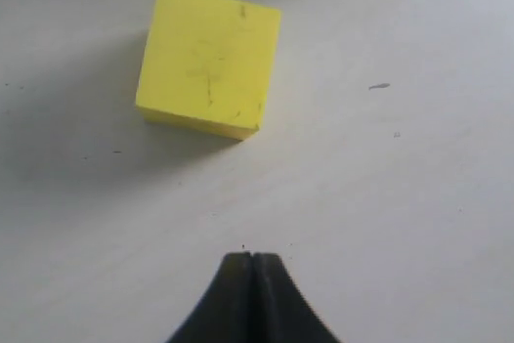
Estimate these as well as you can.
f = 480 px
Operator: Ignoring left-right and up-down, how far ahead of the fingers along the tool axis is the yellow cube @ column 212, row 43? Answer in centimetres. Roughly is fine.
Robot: Approximately 14 centimetres.
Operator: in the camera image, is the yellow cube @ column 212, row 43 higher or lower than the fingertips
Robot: In the camera image, the yellow cube @ column 212, row 43 appears higher than the fingertips.
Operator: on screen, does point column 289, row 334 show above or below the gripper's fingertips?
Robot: Point column 289, row 334 appears below the gripper's fingertips in the picture.
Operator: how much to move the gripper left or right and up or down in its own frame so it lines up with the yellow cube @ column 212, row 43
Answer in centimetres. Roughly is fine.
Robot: Shift 2 centimetres left and 4 centimetres up.
